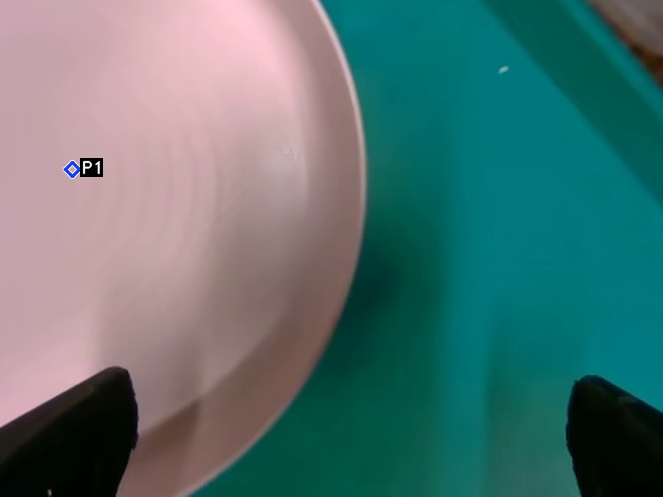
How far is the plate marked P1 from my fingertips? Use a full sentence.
The plate marked P1 sits 0.109 m from the gripper's fingertips.

